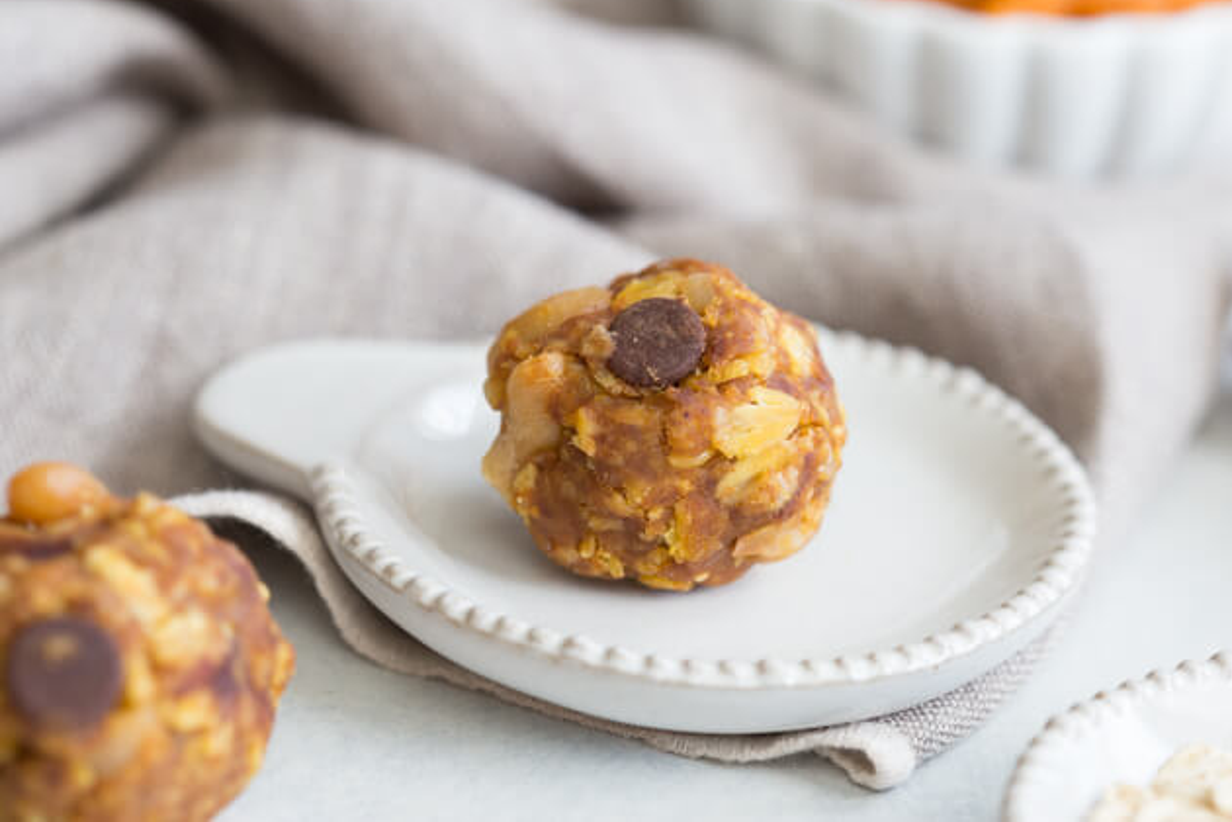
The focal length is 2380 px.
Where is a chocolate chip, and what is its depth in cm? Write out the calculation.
Location: (656, 343)
Edges: (611, 370), (697, 318)
Apparent size = √((697 - 611)² + (370 - 318)²) = 100 px
Actual size ≈ 1.1 cm
Depth = focal length × actual size / apparent size = 2380 × 1.1 / 100 = 26.2 cm
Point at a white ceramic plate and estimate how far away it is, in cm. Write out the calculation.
Location: (720, 654)
Edges: (204, 435), (1072, 584)
Apparent size = √((1072 - 204)² + (584 - 435)²) = 881 px
Actual size ≈ 9.8 cm
Depth = focal length × actual size / apparent size = 2380 × 9.8 / 881 = 26.5 cm
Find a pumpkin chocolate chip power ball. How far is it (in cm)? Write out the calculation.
Location: (665, 425)
Edges: (489, 402), (837, 453)
Apparent size = √((837 - 489)² + (453 - 402)²) = 352 px
Actual size ≈ 3.7 cm
Depth = focal length × actual size / apparent size = 2380 × 3.7 / 352 = 25.0 cm
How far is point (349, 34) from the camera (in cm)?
35.2
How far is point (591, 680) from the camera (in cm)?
23.9
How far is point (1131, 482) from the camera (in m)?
0.30
